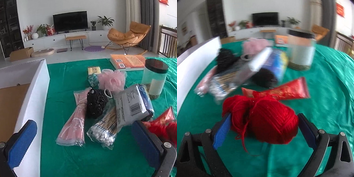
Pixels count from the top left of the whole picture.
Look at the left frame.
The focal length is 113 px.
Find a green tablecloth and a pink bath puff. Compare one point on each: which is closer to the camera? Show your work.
Green tablecloth: at (64, 81), depth ≈ 47.0 cm
Pink bath puff: at (111, 80), depth ≈ 33.7 cm
Compare the depths: 33.7 < 47.0
Answer: pink bath puff
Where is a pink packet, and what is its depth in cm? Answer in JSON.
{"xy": [75, 120], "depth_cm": 26.5}
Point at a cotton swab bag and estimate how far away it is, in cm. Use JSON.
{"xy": [105, 127], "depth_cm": 24.2}
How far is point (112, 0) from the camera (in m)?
2.193
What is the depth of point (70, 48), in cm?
272.9
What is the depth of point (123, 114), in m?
0.254
